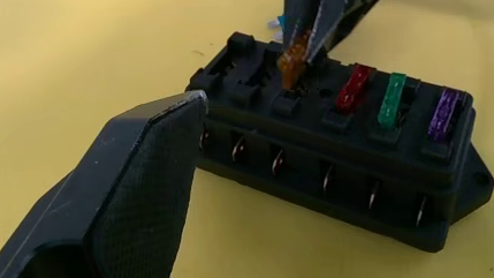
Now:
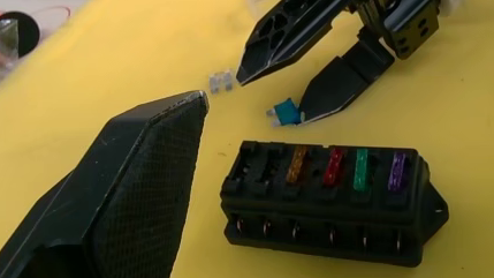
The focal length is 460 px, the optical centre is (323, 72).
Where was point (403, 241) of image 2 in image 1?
[426, 213]
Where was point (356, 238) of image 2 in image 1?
[361, 192]
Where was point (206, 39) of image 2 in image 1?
out of view
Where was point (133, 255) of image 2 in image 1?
on the gripper
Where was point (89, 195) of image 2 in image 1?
on the gripper
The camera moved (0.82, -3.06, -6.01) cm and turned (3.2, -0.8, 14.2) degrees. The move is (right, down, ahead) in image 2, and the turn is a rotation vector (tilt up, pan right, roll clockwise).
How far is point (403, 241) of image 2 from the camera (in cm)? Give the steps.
In image 1: (426, 213)
Lens distortion: small
Without the rotation = (426, 213) rotated by (-3.2, 0.8, -14.2) degrees = (470, 211)
Disparity in x = 470 - 403 = 67 px
Pixels from centre = 470 - 323 = 147 px
Depth = (focal length * move right - pixels from centre * move ahead) / disparity = (460 * 0.82 - 147 * (-6.01)) / 67 = (377.2 - (-883.47)) / 67 = 1260.67 / 67 = 18.8 cm
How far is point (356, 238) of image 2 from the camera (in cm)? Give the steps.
In image 1: (361, 192)
Lens distortion: small
Without the rotation = (361, 192) rotated by (-3.2, 0.8, -14.2) degrees = (400, 206)
Disparity in x = 400 - 356 = 44 px
Pixels from centre = 400 - 323 = 77 px
Depth = (focal length * move right - pixels from centre * move ahead) / disparity = (460 * 0.82 - 77 * (-6.01)) / 44 = (377.2 - (-462.77)) / 44 = 839.97 / 44 = 19.1 cm
